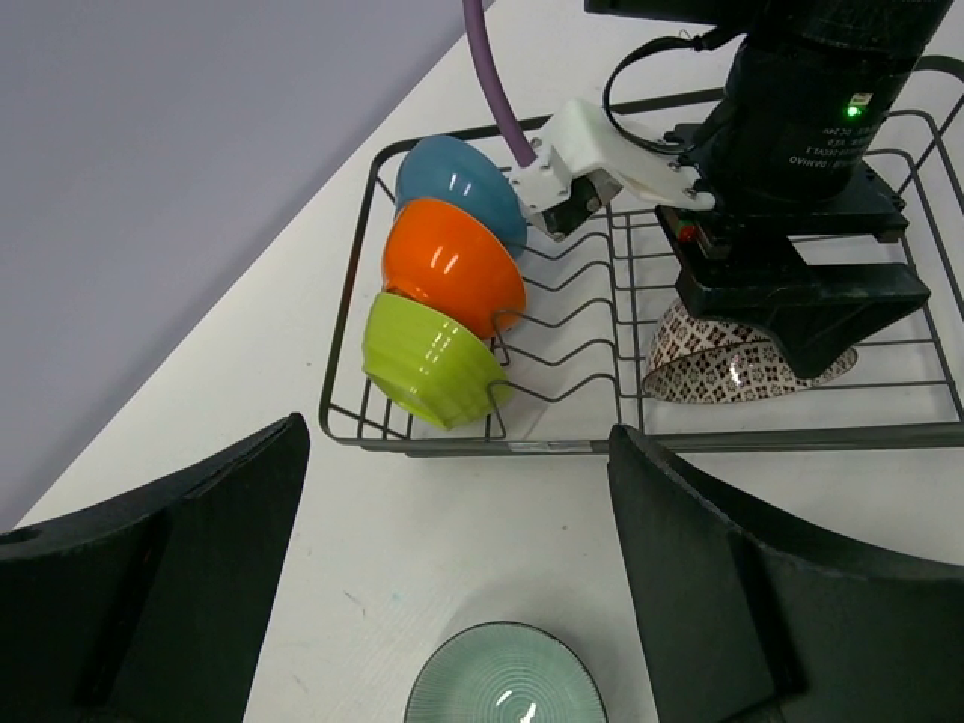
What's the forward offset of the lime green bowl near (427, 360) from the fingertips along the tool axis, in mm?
152mm.
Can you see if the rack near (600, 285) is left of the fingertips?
No.
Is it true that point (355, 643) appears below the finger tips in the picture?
Yes.
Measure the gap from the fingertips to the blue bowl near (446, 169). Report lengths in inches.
12.3in.
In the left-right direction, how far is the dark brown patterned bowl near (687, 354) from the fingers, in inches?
4.8in right.
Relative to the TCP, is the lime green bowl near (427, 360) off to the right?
No.
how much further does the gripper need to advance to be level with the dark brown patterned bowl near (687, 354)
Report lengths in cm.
13.9cm.
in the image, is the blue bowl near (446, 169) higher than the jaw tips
Yes.
